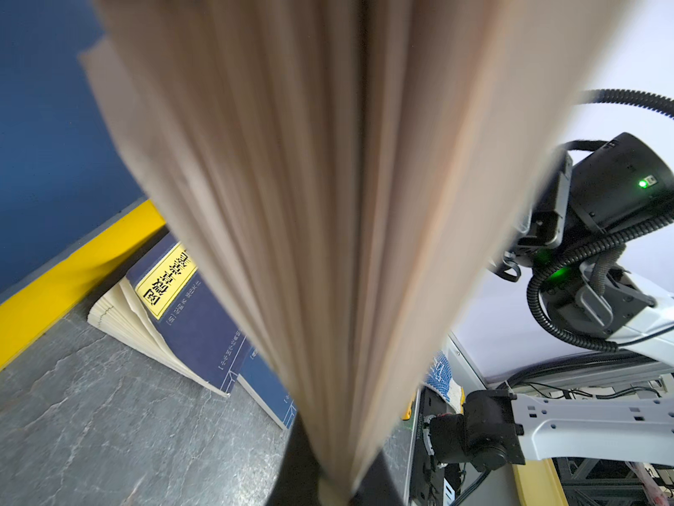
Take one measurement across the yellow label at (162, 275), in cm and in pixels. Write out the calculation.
Real size ≈ 3.1 cm
Endpoints: (154, 267), (179, 291)
Apparent size = √((179 − 154)² + (291 − 267)²) = 35 px
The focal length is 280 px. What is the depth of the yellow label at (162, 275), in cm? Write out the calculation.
Distance from the camera = focal length × real size / apparent size = 280 × 3.1 / 35 = 24.8 cm
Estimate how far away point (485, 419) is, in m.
0.401
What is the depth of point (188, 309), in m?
0.271
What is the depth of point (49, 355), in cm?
20.8
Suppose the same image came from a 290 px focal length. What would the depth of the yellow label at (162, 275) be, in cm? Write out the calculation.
Distance from the camera = focal length × real size / apparent size = 290 × 3.1 / 35 = 25.7 cm
